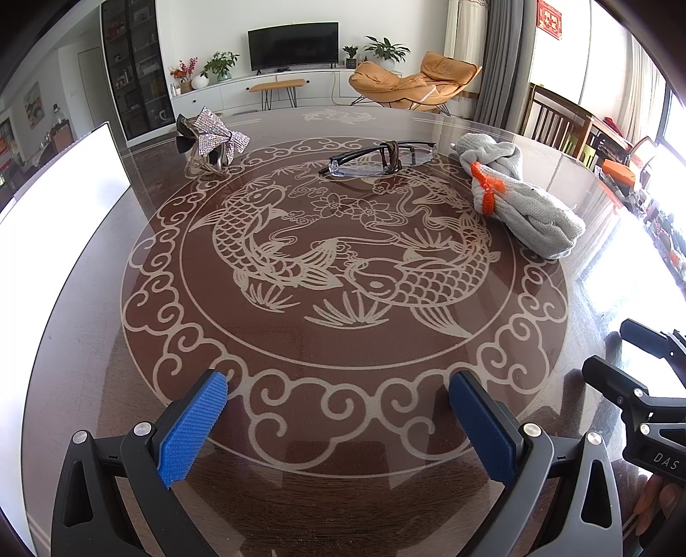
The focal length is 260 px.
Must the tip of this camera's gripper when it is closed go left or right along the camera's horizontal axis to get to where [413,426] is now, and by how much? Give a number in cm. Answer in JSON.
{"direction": "right", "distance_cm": 3.4}

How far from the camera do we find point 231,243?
0.168m

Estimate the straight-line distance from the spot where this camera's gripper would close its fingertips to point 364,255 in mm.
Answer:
69

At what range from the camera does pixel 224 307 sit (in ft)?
0.449

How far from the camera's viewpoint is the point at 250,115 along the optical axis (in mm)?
379

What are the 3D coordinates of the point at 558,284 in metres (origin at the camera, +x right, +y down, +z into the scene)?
(0.168, -0.009, 0.147)

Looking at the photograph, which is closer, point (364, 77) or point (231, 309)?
point (231, 309)

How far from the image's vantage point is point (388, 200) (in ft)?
0.642

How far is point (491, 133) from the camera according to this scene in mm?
365

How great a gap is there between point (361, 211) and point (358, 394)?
131 mm

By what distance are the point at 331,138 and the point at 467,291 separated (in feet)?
0.813

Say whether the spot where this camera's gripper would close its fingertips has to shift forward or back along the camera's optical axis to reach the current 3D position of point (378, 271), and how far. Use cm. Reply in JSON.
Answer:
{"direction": "forward", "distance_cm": 2.1}

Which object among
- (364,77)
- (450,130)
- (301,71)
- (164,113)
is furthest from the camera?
(164,113)

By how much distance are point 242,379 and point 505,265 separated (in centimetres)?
17.8

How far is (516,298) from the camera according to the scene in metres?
0.140

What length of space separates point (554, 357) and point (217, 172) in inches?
12.68

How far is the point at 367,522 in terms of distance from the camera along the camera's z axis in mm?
76

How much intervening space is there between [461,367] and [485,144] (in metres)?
0.228

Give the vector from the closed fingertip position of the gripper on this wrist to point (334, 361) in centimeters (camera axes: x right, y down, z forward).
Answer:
(0.0, -0.5, -1.1)

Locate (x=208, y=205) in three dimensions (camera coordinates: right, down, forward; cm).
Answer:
(-11.0, -7.9, 19.8)

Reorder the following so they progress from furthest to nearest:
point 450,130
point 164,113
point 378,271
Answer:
point 164,113, point 450,130, point 378,271

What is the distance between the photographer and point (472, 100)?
1.762 meters

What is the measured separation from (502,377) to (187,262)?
0.664ft

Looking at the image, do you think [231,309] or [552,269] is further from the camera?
[552,269]

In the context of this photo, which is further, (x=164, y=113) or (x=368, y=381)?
(x=164, y=113)

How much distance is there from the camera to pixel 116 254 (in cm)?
16.8

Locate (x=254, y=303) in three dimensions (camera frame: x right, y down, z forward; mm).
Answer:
(-45, 3, 139)
